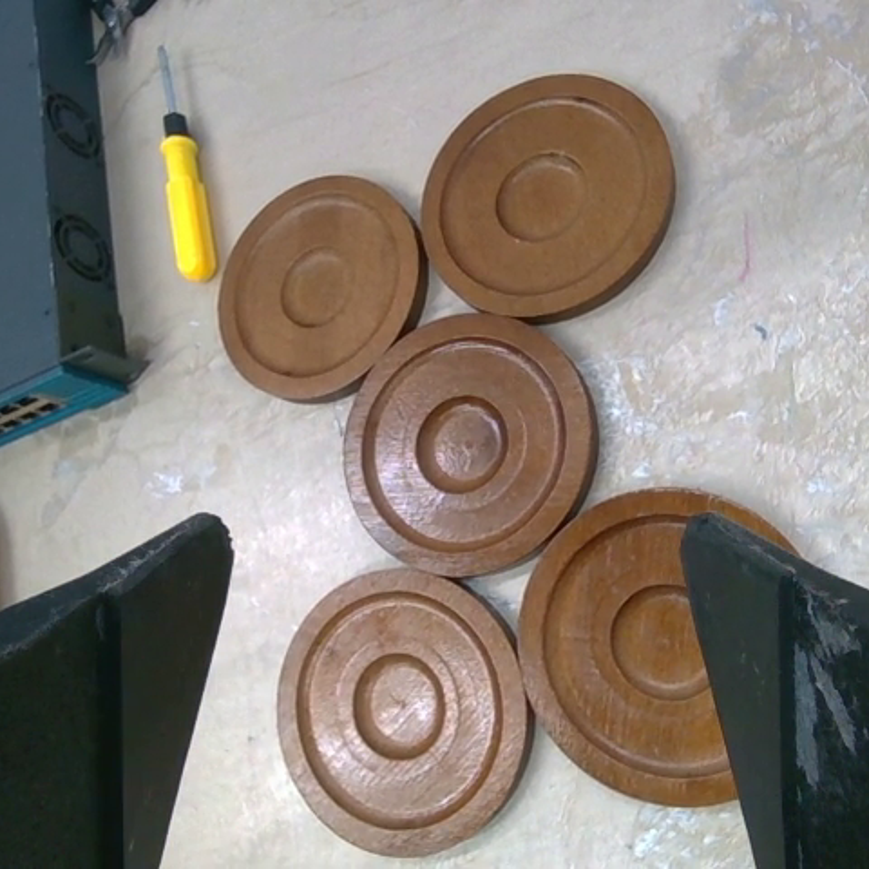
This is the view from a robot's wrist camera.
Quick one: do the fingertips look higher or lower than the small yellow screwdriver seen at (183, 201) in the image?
lower
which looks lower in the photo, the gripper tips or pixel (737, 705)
pixel (737, 705)
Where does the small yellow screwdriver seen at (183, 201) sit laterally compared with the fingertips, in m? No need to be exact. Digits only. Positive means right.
-0.14
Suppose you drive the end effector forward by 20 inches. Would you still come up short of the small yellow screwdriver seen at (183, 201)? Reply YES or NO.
NO
